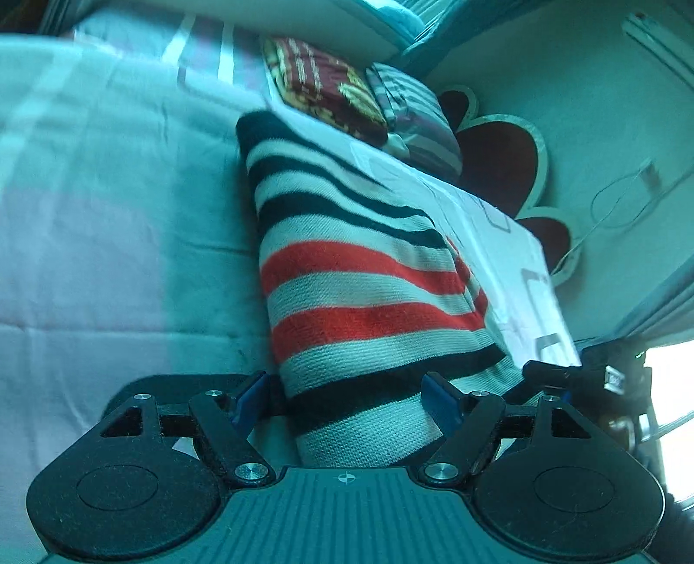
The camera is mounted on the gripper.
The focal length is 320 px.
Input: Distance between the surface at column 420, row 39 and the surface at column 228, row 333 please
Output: Looks like 2.03 metres.
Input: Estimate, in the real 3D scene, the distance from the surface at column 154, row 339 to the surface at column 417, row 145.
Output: I'd say 1.38 metres.
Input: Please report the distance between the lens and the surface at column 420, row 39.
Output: The surface at column 420, row 39 sits about 1.39 metres away.
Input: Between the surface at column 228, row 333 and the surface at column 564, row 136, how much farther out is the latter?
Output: About 1.07 metres.
